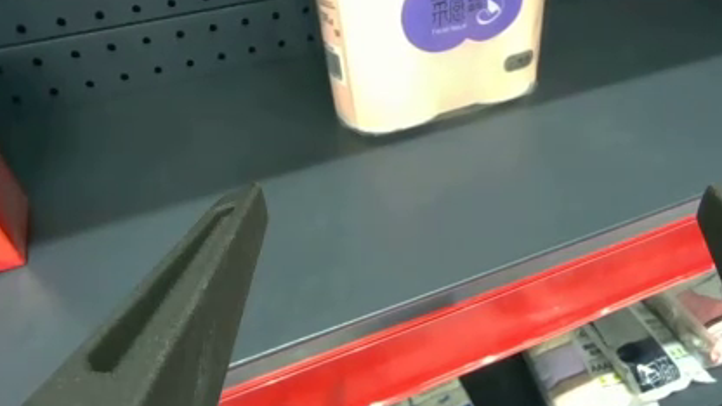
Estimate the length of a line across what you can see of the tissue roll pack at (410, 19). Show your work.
Actual size ≈ 15.0 cm
Endpoints: (321, 19), (540, 19)
Size in pixels = 540 - 321 = 219 px
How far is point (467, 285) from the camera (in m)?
0.303
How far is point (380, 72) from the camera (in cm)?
36.9
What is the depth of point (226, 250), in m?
0.108
